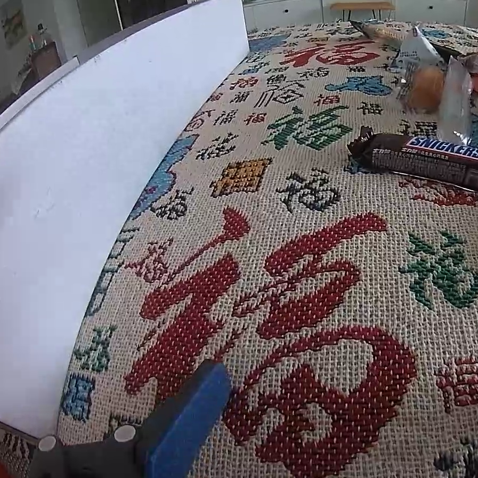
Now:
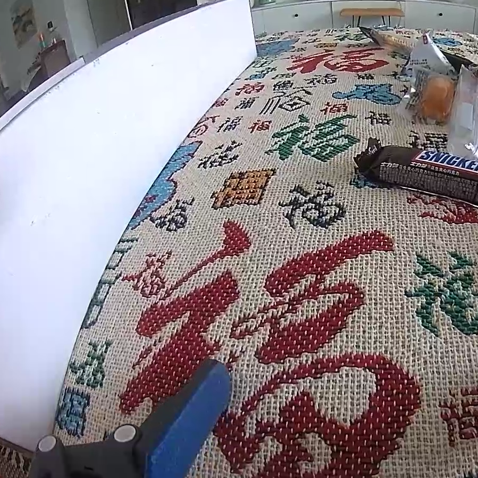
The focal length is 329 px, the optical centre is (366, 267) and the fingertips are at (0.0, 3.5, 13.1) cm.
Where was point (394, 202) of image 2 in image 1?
[386, 186]
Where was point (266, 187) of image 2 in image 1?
[263, 175]
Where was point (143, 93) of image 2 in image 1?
[140, 88]
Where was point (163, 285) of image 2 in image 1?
[165, 270]
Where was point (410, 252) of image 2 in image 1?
[403, 232]
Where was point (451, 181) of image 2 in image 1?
[441, 165]
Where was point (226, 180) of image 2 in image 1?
[224, 170]
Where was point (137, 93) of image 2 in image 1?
[135, 89]
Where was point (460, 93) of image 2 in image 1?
[449, 83]
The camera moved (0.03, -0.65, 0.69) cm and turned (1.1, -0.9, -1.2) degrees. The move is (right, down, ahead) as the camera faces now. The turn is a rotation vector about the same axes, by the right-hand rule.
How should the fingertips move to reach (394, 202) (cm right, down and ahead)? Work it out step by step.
Same point in image 1: (386, 186)
Lens distortion: small
With the camera's turn undone = (386, 186) rotated by (-1.1, 0.9, 1.2) degrees = (393, 193)
Disparity in y = 193 - 202 = -9 px, too small to triangulate
Depth by eye ≈ 16.8 cm
Right of the camera = (x - centre x) · depth / focal length = (394 - 366) · 16.8 / 329 = 1.4 cm
Down from the camera = (y - centre y) · depth / focal length = (202 - 267) · 16.8 / 329 = -3.3 cm
From the fingertips = (right, down, depth) - fingertips = (1.4, -3.3, 16.8) - (0.0, 3.5, 13.1) = (1.4, -6.8, 3.7) cm
Would closing now pinch that exact spot? no
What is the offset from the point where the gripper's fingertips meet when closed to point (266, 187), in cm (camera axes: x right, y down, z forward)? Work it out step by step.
Same point in image 1: (263, 175)
Lens distortion: small
With the camera's turn undone = (263, 175) rotated by (-1.1, 0.9, 1.2) degrees = (271, 180)
Disparity in y = 180 - 187 = -7 px, too small to triangulate
Depth by eye ≈ 17.9 cm
Right of the camera ≈ -5.8 cm
Down from the camera ≈ -4.6 cm
From the fingertips = (right, down, depth) - fingertips = (-5.8, -4.6, 17.9) - (0.0, 3.5, 13.1) = (-5.8, -8.1, 4.8) cm
Would closing now pinch that exact spot? no
